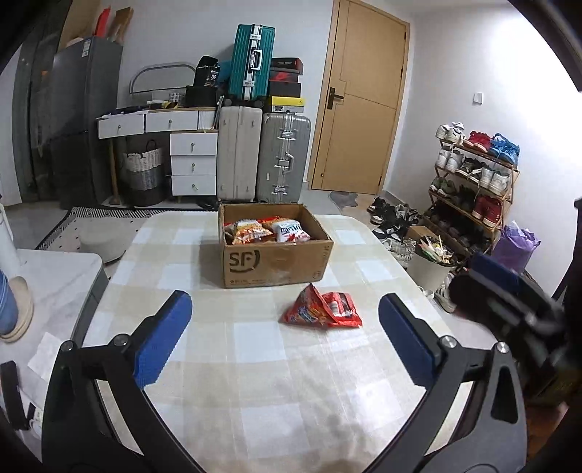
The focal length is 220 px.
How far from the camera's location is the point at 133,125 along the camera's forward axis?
1.41 metres

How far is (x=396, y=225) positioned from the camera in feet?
6.80

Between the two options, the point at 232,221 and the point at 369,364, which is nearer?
the point at 369,364

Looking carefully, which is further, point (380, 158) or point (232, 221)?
point (380, 158)

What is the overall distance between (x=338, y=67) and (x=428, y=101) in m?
1.19

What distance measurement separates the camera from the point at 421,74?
1924mm

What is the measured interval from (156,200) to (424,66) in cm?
348.2

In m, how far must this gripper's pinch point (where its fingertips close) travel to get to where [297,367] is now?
0.34

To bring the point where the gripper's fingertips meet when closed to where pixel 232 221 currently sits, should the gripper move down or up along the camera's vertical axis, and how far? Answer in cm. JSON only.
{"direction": "up", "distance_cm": 6.1}

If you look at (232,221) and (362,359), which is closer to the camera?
(362,359)

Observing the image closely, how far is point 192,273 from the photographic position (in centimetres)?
55.8

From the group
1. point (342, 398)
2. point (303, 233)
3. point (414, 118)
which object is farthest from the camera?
point (414, 118)

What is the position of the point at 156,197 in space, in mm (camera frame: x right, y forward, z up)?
(-1200, 1859, 318)

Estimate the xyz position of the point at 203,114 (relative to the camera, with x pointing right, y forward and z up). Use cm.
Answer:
(-65.4, 157.1, 94.4)

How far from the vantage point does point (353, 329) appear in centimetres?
47.6

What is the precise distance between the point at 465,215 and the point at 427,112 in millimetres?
1367

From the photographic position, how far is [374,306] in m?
0.55

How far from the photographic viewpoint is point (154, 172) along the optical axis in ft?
5.71

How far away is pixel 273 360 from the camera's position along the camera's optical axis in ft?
1.28

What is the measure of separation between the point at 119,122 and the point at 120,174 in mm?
559

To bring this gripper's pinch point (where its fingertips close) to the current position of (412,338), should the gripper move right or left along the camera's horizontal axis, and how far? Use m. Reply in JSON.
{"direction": "right", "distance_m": 0.055}

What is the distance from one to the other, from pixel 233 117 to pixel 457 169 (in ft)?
6.84

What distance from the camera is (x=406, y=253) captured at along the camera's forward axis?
1.66 meters

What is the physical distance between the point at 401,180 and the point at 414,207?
0.42 m

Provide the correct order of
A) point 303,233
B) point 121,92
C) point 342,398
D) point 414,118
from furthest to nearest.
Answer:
1. point 414,118
2. point 121,92
3. point 303,233
4. point 342,398

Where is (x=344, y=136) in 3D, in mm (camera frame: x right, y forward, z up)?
(693, 2358, 1081)

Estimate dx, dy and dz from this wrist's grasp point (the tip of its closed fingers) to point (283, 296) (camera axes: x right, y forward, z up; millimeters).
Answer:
(0, 414, -129)
